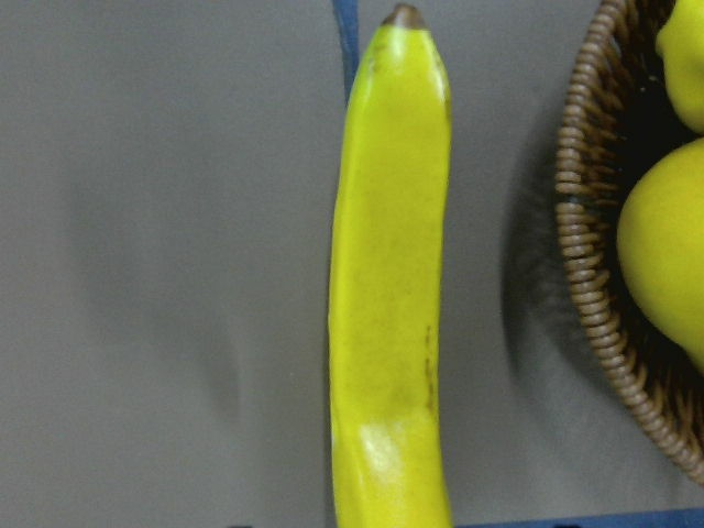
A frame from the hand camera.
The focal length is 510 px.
Q1. depth of the spot at <658, 374>
A1. 16.3 centimeters.

Q2. What distance is the spot at <579, 96> from the camera at?
A2. 15.1 centimeters.

Q3. how far is the spot at <659, 222> from the spot at <194, 300> in real life
A3. 15.7 centimeters.

Q4. Tell me by how much the spot at <173, 481> is farther from the camera than the spot at <620, 387>.
A4. 4.0 centimeters.

Q5. The spot at <659, 222> or the spot at <194, 300>: which one is nearer the camera?
A5. The spot at <659, 222>.

Q6. Measure how far the spot at <109, 146> and the spot at <173, 481> are from each other.
A6. 12.8 centimeters.

Q7. Where along the depth axis is the spot at <109, 146>, counting from the camera?
A7. 19.1 centimeters.

